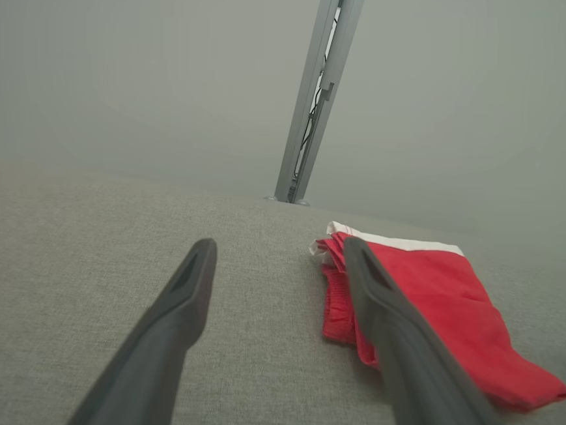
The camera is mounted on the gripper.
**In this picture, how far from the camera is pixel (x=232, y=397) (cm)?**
17.8 cm or so.

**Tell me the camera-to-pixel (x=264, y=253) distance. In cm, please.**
About 30.5 cm.

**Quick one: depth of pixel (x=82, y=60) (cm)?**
It's roughly 59.5 cm from the lens.

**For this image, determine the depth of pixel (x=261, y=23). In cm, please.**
Around 58.0 cm.

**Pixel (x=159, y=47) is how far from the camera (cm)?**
The depth is 59.1 cm.

